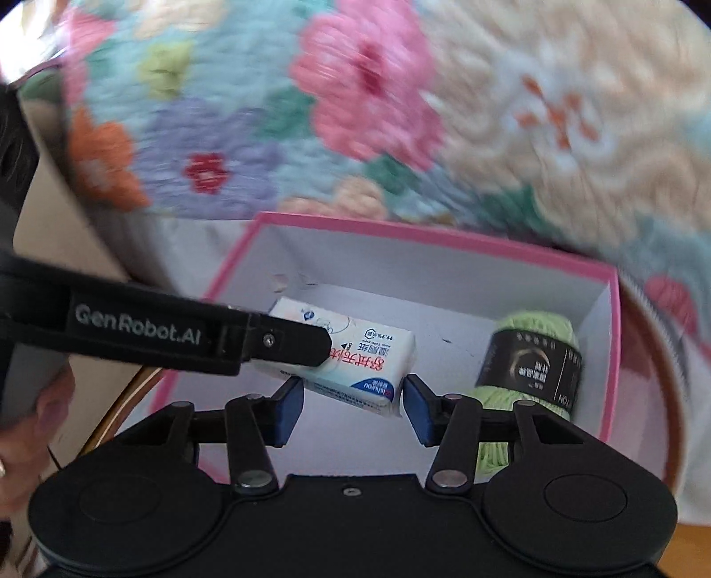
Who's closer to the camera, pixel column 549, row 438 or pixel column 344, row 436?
Pixel column 549, row 438.

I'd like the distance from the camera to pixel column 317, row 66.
204 millimeters.

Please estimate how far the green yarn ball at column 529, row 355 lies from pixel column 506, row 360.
16 millimeters.

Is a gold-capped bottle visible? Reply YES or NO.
NO.

